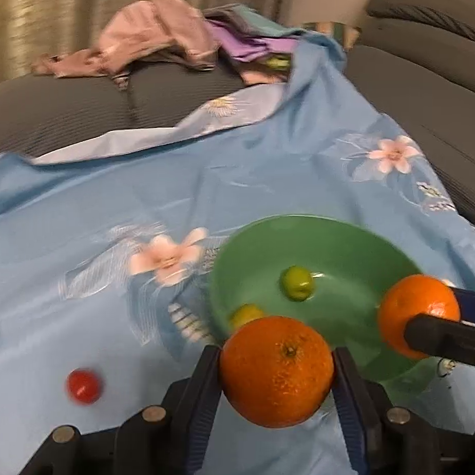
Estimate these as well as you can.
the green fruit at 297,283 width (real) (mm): 38
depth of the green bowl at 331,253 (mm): 353
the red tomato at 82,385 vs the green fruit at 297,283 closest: red tomato
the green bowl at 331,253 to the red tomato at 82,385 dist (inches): 11.3
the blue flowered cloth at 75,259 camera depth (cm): 32.0
